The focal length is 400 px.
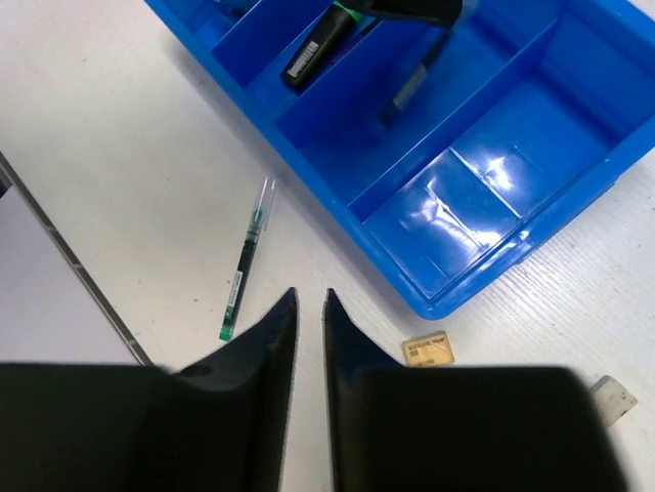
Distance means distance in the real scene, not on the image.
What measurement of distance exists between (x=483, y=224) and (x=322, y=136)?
147mm

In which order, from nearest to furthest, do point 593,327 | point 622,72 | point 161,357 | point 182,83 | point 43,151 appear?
point 622,72
point 593,327
point 161,357
point 182,83
point 43,151

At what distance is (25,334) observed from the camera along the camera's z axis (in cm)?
38.7

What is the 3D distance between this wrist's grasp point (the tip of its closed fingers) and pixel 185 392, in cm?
10.8

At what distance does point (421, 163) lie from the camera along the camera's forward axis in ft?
0.974

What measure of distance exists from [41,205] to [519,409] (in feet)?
1.596

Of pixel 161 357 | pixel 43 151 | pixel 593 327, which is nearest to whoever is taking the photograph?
pixel 593 327

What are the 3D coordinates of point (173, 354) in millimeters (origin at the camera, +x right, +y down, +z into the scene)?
(-135, 89, 350)

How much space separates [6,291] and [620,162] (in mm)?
521

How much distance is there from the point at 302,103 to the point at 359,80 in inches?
2.29

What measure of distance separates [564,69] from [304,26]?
20.9cm

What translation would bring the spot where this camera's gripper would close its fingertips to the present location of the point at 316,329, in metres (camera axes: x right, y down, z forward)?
(-0.003, 0.045, 0.172)

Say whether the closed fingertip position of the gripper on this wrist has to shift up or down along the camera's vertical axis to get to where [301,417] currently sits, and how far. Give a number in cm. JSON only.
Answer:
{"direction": "down", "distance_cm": 11.5}

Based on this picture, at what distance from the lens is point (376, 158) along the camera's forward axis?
32.2 cm

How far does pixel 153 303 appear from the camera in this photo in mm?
360

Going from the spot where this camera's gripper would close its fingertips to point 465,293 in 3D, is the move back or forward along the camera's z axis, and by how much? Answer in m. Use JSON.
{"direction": "forward", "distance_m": 0.071}

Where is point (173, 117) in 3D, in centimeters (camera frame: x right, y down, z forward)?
(-14.6, -12.7, 37.7)

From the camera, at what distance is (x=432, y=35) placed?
320 mm

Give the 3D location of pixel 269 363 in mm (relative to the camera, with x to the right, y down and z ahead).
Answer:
(-12, 23, 82)

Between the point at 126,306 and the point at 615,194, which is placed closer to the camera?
the point at 615,194

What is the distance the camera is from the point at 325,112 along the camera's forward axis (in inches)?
12.46

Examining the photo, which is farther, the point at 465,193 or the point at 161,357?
the point at 161,357

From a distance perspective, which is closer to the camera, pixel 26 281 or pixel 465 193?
pixel 465 193

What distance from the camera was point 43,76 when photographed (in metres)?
0.423

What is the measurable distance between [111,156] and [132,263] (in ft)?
0.364

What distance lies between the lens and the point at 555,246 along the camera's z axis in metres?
0.287

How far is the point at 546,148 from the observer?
29.2 cm
